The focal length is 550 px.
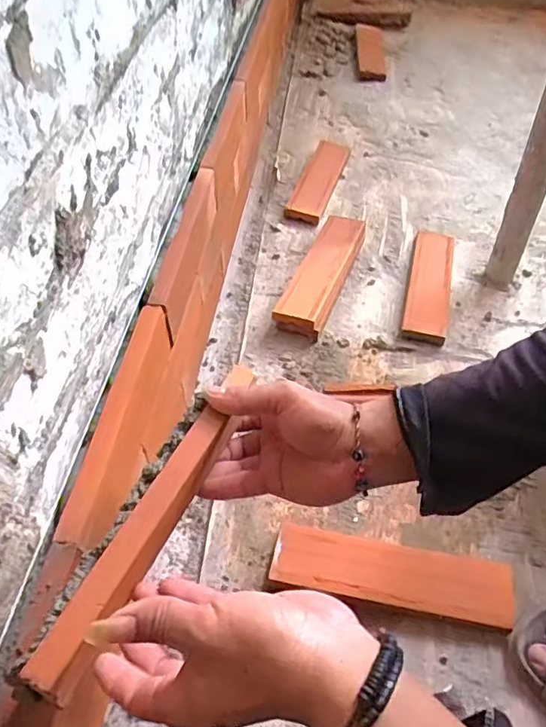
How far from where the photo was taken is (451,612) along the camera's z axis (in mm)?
494

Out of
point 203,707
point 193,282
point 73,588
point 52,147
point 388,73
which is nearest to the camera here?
point 203,707

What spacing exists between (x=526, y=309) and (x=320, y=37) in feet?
2.615

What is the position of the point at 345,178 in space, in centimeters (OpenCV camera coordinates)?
(12.4, -31.6, 93.7)

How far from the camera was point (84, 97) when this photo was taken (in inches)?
14.99

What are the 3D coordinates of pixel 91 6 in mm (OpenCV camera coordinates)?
(-120, -238, 378)

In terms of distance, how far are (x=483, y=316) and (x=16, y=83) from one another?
620mm

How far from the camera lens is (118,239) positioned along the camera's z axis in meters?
0.470

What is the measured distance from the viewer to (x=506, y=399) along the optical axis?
0.340 m

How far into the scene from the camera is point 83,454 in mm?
426

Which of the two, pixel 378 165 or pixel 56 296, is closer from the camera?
pixel 56 296

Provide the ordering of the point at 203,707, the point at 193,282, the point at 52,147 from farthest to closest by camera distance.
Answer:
the point at 193,282 > the point at 52,147 > the point at 203,707

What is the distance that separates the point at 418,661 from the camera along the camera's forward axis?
1.591 feet

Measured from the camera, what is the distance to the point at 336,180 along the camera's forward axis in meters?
0.932

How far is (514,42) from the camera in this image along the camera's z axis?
115.3 cm

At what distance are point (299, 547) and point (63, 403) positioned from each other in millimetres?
263

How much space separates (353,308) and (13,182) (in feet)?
1.681

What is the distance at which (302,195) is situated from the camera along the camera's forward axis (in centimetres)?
90.6

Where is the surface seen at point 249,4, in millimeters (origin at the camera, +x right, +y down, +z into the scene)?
(-33, -539, 839)

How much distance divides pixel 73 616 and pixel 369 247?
66.7 centimetres

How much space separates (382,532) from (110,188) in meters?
0.411

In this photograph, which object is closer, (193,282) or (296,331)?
(193,282)

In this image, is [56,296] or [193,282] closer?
[56,296]
